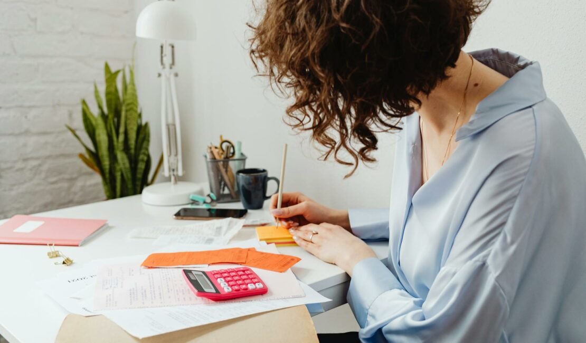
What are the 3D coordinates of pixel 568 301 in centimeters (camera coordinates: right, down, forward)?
(39, 18, 69)

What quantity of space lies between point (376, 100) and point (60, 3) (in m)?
1.52

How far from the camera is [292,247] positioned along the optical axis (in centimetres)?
105

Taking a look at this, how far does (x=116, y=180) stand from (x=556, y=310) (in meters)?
1.47

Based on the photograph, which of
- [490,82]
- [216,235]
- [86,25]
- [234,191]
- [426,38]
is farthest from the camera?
[86,25]

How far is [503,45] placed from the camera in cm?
105

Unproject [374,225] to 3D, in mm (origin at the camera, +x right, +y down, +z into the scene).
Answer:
(183, 121, 1088)

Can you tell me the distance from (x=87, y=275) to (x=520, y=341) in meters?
0.71

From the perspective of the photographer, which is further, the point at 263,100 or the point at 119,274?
the point at 263,100

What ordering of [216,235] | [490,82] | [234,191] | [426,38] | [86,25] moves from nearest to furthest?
1. [426,38]
2. [490,82]
3. [216,235]
4. [234,191]
5. [86,25]

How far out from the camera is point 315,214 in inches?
44.8

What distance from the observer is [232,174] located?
4.63 feet

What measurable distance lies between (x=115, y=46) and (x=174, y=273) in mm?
1356

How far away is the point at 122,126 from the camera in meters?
1.67

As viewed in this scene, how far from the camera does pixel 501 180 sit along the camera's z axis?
649 millimetres

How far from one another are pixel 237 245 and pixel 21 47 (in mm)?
1197

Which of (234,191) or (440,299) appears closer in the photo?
(440,299)

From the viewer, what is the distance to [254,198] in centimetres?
134

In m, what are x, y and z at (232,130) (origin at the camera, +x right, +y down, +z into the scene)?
(-0.21, -0.15, 1.71)

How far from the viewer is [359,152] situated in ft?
2.66

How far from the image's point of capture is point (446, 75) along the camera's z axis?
0.73m

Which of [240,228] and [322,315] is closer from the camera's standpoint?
[240,228]

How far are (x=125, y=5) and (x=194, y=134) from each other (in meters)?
0.60
